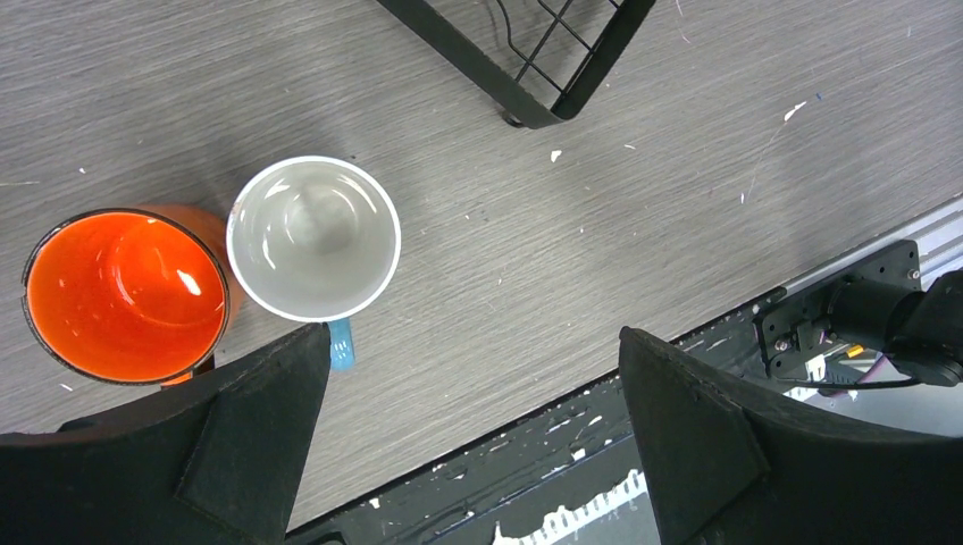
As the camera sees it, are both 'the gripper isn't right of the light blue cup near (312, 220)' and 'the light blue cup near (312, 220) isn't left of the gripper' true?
no

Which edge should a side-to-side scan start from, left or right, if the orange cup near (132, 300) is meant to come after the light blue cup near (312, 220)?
right

